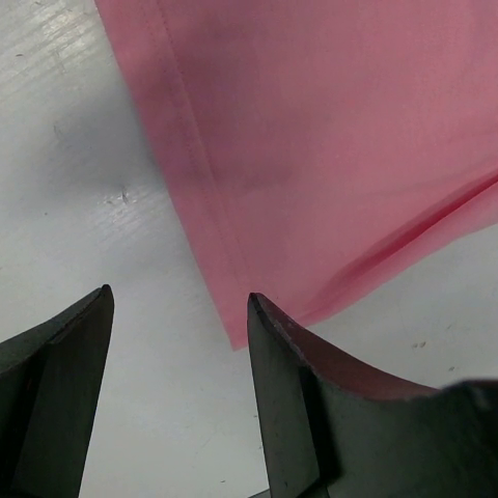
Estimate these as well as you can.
**The pink fabric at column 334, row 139 - right of the hand or not? (Y/N)**
Y

**Determine the axial distance between the fingertips and the pink fabric.**
0.079 m

